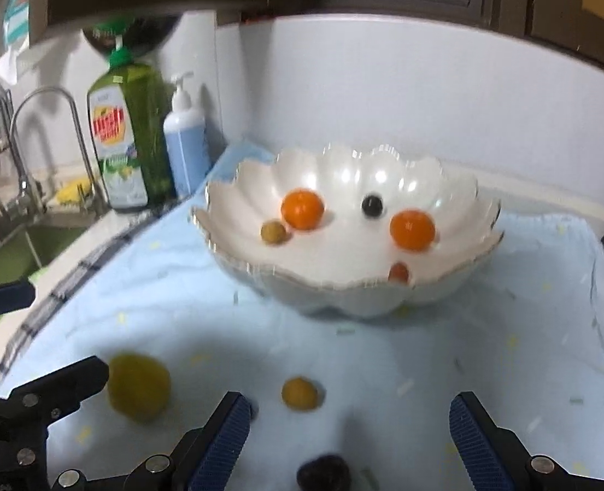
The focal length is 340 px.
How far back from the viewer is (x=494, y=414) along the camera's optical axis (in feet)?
0.563

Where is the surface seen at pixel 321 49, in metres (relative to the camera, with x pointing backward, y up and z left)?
(-0.375, 0.250, -0.015)

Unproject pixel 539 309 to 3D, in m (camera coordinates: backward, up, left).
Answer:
(-0.248, -0.051, -0.215)

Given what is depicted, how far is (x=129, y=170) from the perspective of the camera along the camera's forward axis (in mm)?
422

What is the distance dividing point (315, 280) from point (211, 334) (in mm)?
100

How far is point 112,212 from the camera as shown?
48.9 centimetres

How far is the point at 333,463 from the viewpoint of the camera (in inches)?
5.71

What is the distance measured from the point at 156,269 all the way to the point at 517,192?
1.458 feet

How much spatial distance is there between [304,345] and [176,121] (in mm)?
346

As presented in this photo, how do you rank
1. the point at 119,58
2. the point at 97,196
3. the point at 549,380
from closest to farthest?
the point at 549,380 < the point at 119,58 < the point at 97,196

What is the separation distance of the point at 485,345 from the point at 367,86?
327 millimetres

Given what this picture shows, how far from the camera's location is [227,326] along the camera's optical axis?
0.851 ft

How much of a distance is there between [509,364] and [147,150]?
18.88 inches

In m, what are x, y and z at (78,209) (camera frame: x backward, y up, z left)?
(-0.553, 0.090, 0.436)

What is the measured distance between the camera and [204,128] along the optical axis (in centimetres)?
43.8

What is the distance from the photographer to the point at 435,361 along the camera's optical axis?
8.49 inches

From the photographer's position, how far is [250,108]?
0.449 meters

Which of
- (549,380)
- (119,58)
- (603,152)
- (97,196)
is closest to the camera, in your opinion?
(549,380)

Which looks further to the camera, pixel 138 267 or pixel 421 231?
pixel 138 267

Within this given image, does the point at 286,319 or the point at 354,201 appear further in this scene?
the point at 354,201

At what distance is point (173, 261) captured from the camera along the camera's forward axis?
1.111ft

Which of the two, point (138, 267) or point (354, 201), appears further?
point (354, 201)

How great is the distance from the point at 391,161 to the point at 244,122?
0.707ft
